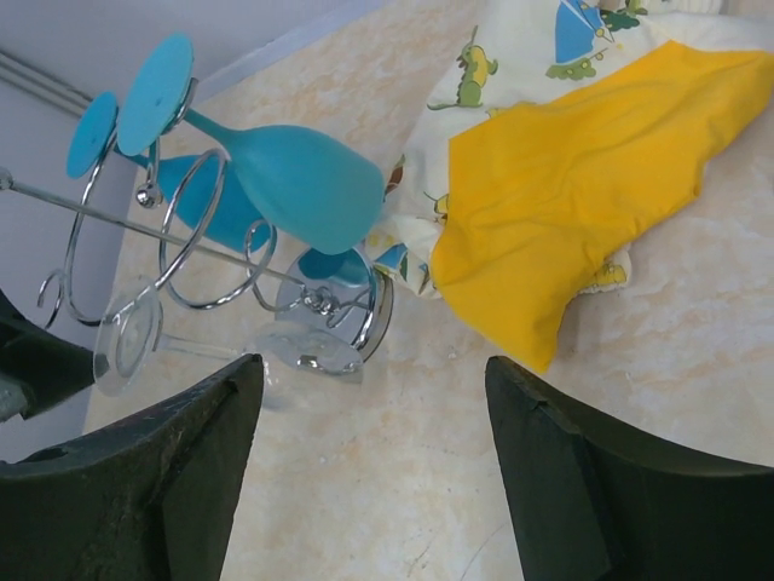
moving the dinosaur-print cloth located at <530, 51> right: does that increase its distance from the gripper? Return a boolean.

true

Answer down or up: on screen, which way is the dinosaur-print cloth located at <530, 51> from the yellow cloth located at <558, 182>?

up

Can you confirm whether the yellow cloth located at <558, 182> is to the right of the gripper? Return a boolean.

true

